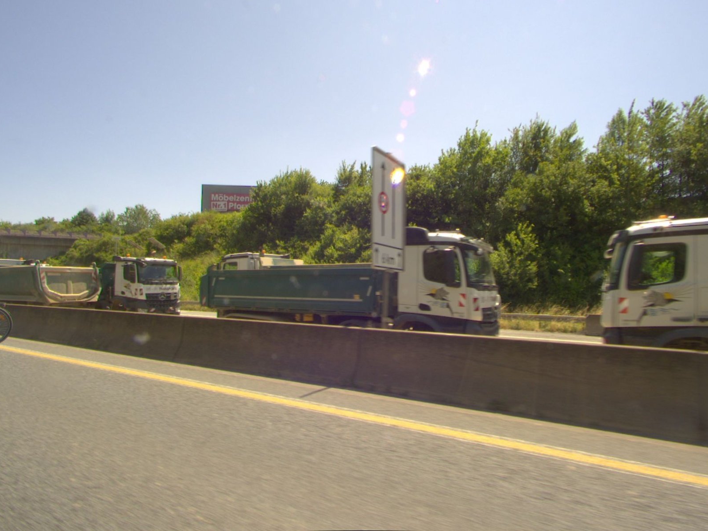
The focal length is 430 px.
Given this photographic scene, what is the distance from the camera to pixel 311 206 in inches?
1815

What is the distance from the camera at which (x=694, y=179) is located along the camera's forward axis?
1111 inches

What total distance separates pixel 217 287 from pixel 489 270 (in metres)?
8.11

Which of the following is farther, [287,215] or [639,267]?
[287,215]

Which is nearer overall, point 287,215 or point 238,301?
point 238,301

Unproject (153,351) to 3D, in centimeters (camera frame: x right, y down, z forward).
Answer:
(-400, 165, 867)

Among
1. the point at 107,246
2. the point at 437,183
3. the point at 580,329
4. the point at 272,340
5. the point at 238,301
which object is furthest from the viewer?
the point at 107,246

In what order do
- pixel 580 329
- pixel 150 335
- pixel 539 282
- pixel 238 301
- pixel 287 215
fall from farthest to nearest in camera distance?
pixel 287 215, pixel 539 282, pixel 580 329, pixel 238 301, pixel 150 335

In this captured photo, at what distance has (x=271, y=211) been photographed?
162ft

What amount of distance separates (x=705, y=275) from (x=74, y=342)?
13.0 metres

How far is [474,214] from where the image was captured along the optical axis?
3308 cm

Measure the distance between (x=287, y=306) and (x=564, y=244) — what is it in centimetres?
2330

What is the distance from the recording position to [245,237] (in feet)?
157

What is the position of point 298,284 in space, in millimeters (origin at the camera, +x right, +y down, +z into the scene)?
(-1501, 488, 11844)

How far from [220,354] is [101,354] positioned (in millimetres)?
2931

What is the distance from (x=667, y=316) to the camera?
25.1 feet

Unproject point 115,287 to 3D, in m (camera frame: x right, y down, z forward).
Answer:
(-11.24, 1.00, 20.58)

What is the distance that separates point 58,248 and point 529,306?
7211 centimetres

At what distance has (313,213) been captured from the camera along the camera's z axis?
4377 centimetres

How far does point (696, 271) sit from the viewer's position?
295 inches

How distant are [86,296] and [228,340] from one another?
15.8 meters

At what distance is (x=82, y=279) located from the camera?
2010 centimetres

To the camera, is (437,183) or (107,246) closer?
(437,183)
